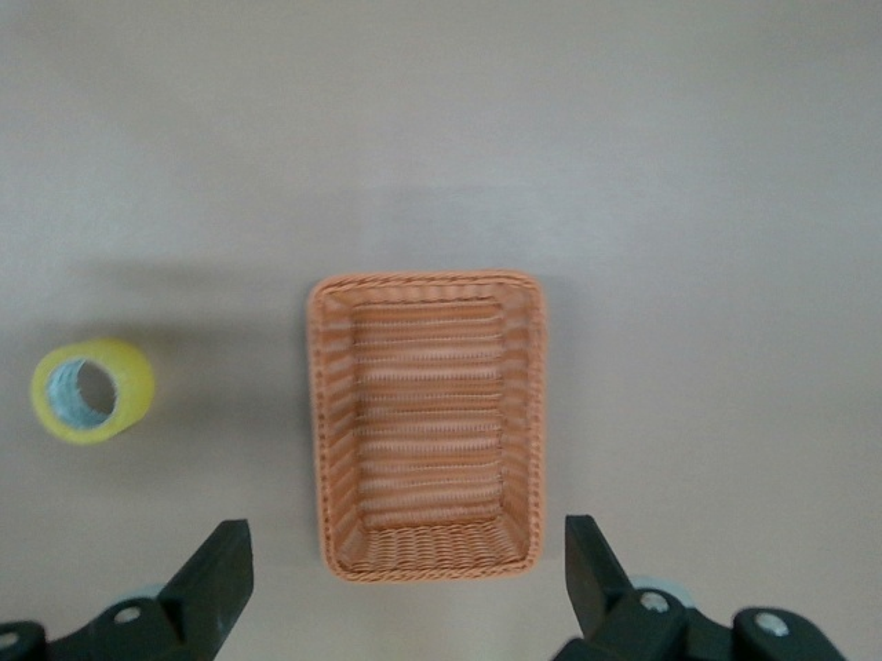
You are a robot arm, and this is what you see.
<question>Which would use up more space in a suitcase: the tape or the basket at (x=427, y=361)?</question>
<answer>the basket</answer>
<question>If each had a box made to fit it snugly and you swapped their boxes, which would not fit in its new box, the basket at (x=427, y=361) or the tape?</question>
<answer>the basket</answer>
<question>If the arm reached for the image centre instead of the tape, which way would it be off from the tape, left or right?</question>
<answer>right</answer>
